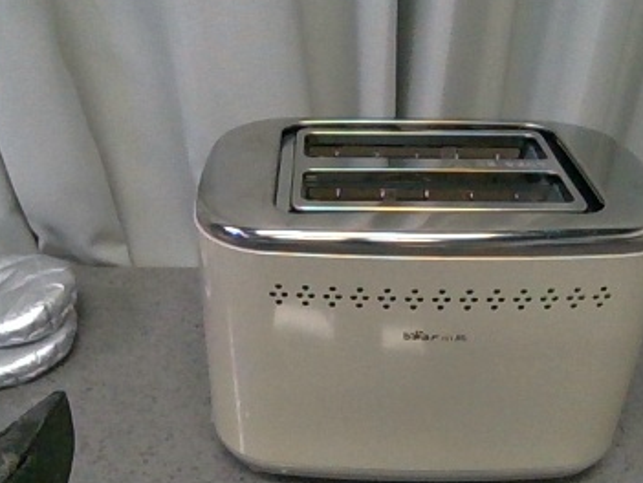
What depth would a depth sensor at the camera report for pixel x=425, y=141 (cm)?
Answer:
44.4 cm
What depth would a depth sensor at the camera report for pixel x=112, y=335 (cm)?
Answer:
56.0 cm
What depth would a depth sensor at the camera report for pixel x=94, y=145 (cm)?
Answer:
60.7 cm
